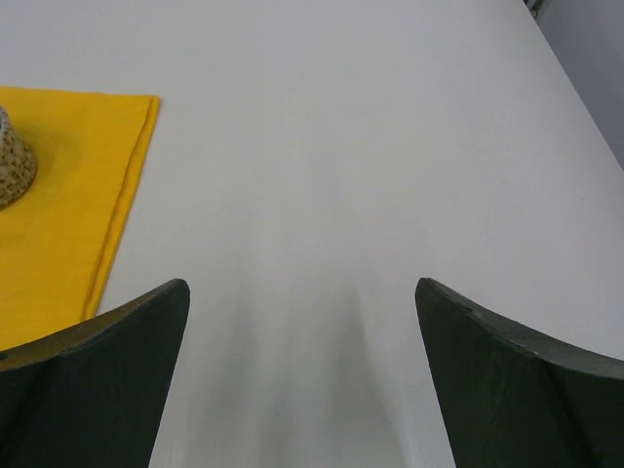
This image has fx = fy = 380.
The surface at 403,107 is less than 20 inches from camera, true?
yes
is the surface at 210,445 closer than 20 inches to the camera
yes
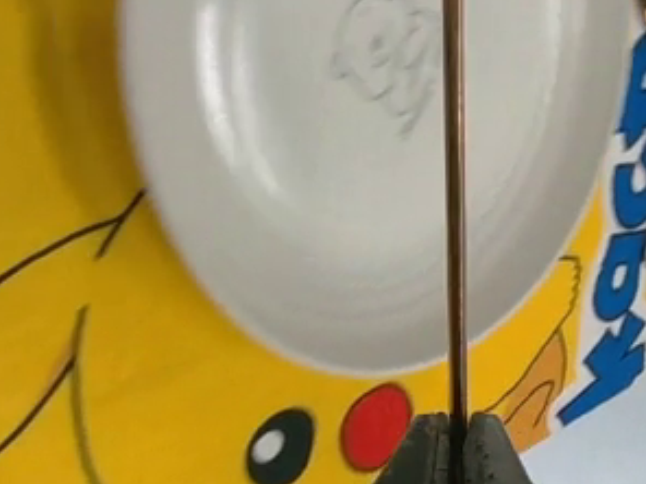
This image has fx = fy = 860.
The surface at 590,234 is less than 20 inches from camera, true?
yes
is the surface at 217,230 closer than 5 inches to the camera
no
